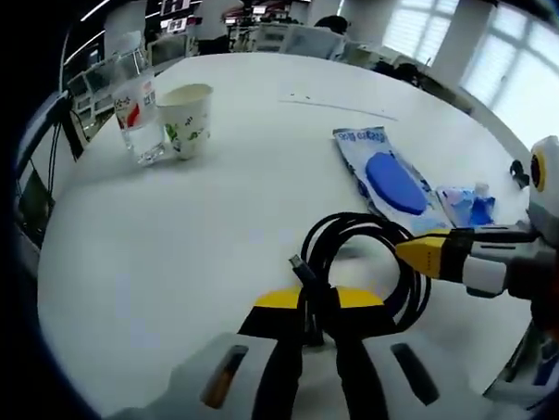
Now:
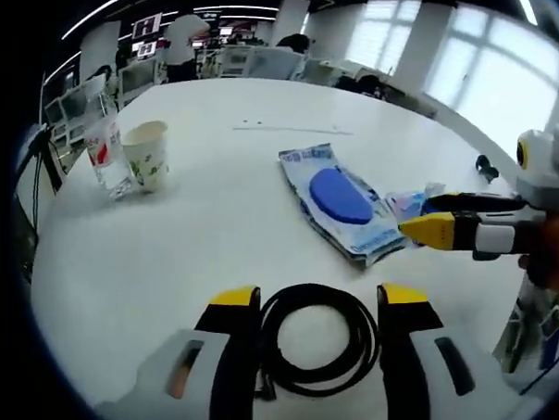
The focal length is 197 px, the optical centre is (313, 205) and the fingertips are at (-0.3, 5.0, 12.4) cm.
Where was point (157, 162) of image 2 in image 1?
[198, 127]
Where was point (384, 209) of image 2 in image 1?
[436, 201]
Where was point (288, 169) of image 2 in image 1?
[344, 148]
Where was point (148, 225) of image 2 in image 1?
[183, 196]
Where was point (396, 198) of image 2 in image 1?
[447, 193]
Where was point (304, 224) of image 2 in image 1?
[361, 207]
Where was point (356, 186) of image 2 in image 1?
[410, 174]
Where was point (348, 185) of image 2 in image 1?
[402, 172]
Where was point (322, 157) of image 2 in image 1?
[376, 140]
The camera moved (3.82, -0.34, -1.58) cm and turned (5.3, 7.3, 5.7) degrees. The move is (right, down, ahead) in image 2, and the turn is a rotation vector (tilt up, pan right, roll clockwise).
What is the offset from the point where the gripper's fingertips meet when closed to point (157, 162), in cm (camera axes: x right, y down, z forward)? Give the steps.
Match in image 1: (198, 127)
Lens distortion: too large to triangulate
Estimated depth ≈ 18.8 cm
Right of the camera ≈ -19.9 cm
Down from the camera ≈ -5.5 cm
From the fingertips = (right, down, depth) - fingertips = (-19.9, -5.5, 18.8) - (-0.3, 5.0, 12.4) = (-19.6, -10.5, 6.4) cm
If I closed now, would that point be between the fingertips? no
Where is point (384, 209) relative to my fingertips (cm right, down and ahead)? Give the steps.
Match in image 1: (436, 201)
Lens distortion: too large to triangulate
Estimated depth ≈ 28.6 cm
Right of the camera ≈ 10.8 cm
Down from the camera ≈ 0.5 cm
From the fingertips = (right, down, depth) - fingertips = (10.8, 0.5, 28.6) - (-0.3, 5.0, 12.4) = (11.1, -4.5, 16.2) cm
If I closed now, would that point be between the fingertips? no
